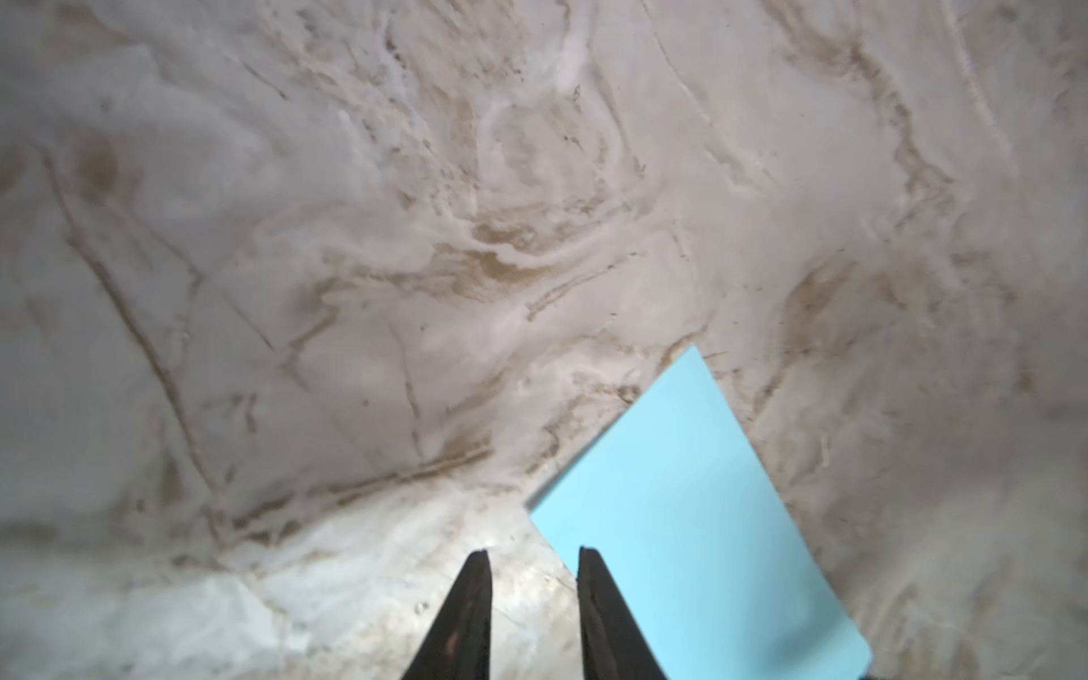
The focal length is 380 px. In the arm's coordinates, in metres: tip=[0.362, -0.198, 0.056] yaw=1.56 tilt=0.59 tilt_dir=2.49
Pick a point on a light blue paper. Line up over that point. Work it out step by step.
Light blue paper: at (666, 497)
Where the gripper would land: (483, 510)
Gap right in the image ~ 0.081 m
Gap up in the image ~ -0.006 m, ignoring height (the point only appears above the landing spot because of the viewpoint)
Image right, in the arm's axes = (cos(yaw), sin(yaw)) = (cos(1.56), sin(1.56)) = (0.011, 1.000)
Image up, in the arm's axes = (-sin(yaw), cos(yaw)) = (-1.000, 0.011)
Move = gap right * image right + gap up * image up = 0.081 * (0.011, 1.000) + (-0.006) * (-1.000, 0.011) = (0.007, 0.081) m
New position = tip + move = (0.362, -0.198) + (0.007, 0.081) = (0.369, -0.117) m
Length of the move = sqrt(0.007**2 + 0.081**2) = 0.081 m
Lined up to begin with (within 0.02 m)? 0.081 >= 0.02, so no
